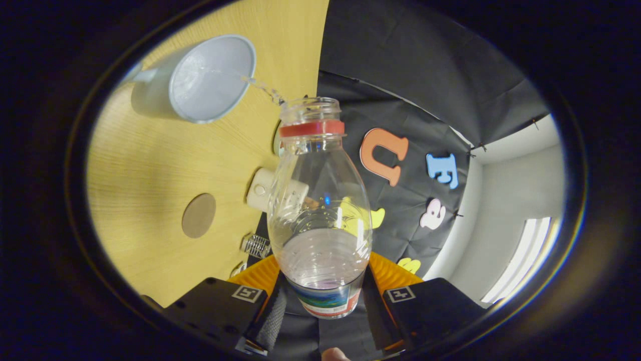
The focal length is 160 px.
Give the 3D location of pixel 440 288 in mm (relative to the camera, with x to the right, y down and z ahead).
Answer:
(65, 66, 56)

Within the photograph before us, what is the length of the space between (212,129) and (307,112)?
0.31 metres

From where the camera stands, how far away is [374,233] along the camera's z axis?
893 mm

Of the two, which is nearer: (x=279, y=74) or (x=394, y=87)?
(x=279, y=74)

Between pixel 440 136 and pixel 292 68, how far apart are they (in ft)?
3.69

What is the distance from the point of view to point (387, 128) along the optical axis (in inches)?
34.77

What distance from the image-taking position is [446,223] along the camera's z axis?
1.04 metres

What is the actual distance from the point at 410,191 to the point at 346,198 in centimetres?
101.1

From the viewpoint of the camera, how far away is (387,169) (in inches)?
35.31

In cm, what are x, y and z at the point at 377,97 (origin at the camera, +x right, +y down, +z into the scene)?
(32.8, -64.3, 85.3)

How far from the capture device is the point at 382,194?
0.90m

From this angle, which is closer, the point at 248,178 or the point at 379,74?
the point at 248,178

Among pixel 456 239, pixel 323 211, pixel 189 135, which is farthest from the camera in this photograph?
pixel 456 239

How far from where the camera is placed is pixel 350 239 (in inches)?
3.29

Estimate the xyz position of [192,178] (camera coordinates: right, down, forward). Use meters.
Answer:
(-0.277, -0.019, 0.259)

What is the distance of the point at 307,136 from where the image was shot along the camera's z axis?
0.08 metres

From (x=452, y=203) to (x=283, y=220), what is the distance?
1436mm

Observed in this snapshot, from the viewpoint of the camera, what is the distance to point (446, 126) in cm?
94.6

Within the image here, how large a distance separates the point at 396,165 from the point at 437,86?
0.66m

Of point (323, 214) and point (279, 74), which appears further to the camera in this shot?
point (279, 74)

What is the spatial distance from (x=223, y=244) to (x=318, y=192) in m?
0.58

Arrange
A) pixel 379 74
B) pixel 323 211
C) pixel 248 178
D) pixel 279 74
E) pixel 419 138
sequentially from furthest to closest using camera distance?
pixel 419 138, pixel 379 74, pixel 248 178, pixel 279 74, pixel 323 211

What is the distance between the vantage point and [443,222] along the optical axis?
3.387ft
